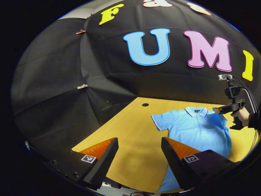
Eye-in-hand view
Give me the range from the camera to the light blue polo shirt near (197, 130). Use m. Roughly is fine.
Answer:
0.31 meters.
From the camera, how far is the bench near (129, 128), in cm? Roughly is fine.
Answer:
45 centimeters.
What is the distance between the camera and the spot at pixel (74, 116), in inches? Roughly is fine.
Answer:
26 inches.
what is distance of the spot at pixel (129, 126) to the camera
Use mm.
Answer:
463 millimeters.
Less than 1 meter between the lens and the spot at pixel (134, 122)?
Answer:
Yes.
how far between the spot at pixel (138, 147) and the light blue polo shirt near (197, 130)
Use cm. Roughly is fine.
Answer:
30 centimeters.
